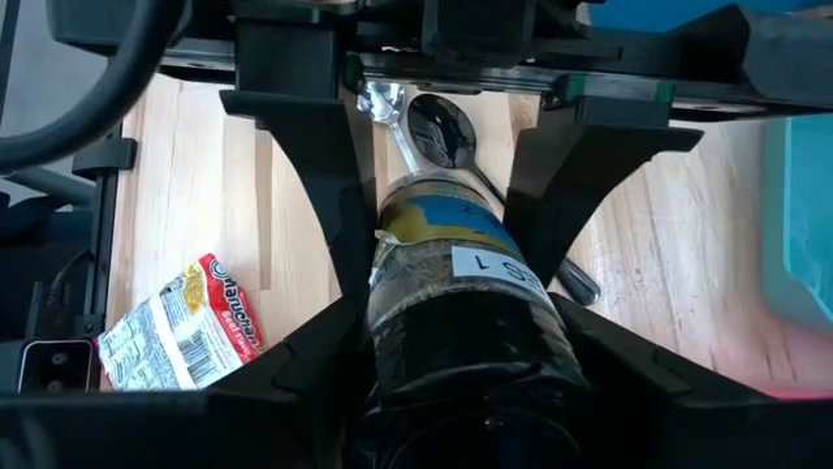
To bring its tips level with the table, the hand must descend 16.2 cm.
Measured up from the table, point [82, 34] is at 21.4 cm.
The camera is 27.2 cm above the table.
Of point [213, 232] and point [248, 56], point [213, 232] is lower.
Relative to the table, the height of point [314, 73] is 19.8 cm.
